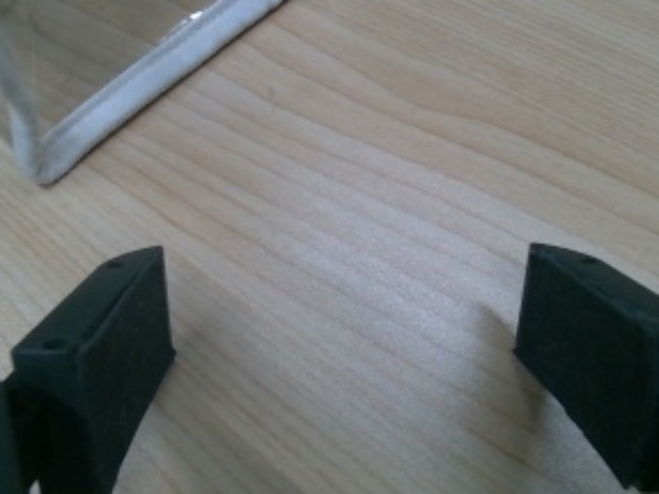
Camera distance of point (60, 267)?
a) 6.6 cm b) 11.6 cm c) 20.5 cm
b
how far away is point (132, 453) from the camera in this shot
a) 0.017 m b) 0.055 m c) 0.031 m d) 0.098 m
d
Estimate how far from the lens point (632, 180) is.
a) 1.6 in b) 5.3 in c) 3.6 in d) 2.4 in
b
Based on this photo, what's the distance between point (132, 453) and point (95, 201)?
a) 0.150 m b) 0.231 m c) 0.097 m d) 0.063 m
d
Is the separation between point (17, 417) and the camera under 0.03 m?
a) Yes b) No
b
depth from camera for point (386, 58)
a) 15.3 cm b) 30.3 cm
a
